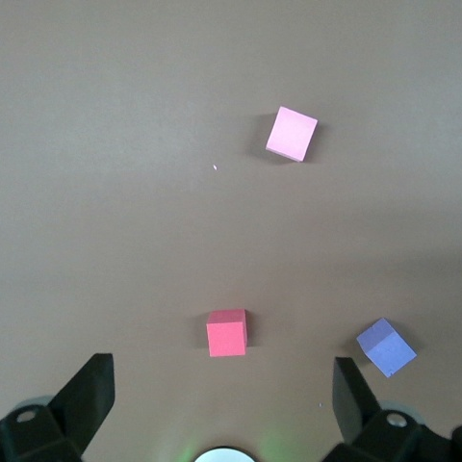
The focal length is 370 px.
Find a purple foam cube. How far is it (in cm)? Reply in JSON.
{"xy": [382, 344], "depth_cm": 60.7}
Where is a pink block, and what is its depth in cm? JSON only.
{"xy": [293, 130], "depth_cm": 55.5}
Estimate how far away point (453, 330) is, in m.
0.663
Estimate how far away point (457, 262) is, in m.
0.641
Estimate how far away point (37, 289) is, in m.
0.678
